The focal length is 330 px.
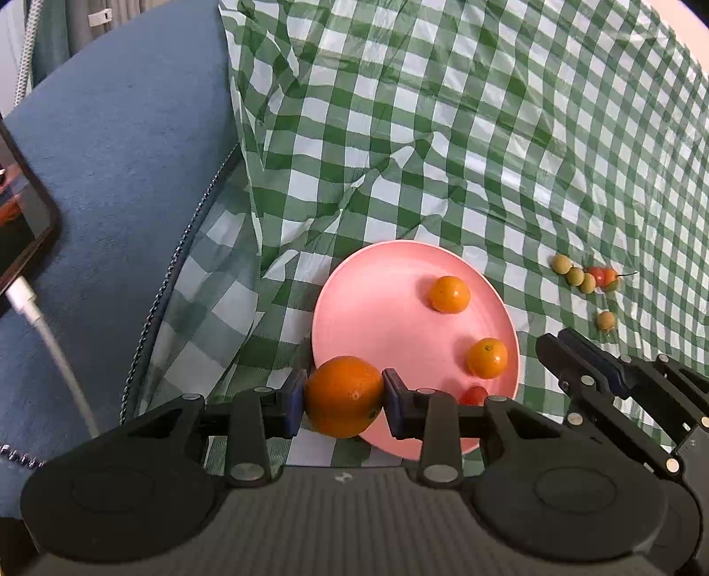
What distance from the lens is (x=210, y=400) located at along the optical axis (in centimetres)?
20.8

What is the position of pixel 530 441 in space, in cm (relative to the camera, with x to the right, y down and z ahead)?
(4.5, 3.5, 6.5)

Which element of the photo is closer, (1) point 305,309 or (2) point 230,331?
(2) point 230,331

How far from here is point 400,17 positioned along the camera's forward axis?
329mm

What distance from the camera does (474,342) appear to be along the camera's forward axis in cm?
29.6

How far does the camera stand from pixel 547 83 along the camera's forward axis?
359 millimetres

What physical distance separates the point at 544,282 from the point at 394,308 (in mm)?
225

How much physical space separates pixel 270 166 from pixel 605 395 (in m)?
0.340

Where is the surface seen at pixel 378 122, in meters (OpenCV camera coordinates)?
(0.042, -0.224, 0.385)

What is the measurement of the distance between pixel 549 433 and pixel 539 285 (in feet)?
1.147

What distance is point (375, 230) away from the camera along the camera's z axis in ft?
1.093

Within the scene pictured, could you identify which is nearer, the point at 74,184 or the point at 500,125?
the point at 74,184

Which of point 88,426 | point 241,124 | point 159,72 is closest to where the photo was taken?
point 88,426

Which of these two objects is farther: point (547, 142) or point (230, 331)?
point (547, 142)

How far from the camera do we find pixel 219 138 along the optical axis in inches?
9.31

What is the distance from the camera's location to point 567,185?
41.5 centimetres

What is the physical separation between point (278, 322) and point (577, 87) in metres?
0.575

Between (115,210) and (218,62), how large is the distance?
16.1cm

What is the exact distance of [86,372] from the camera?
132 mm

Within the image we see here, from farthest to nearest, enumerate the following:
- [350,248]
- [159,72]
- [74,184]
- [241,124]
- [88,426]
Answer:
[350,248], [241,124], [159,72], [74,184], [88,426]

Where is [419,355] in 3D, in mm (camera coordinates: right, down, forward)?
(64, 53, 281)

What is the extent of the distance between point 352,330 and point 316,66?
337 mm

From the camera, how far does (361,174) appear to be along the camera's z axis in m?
0.347
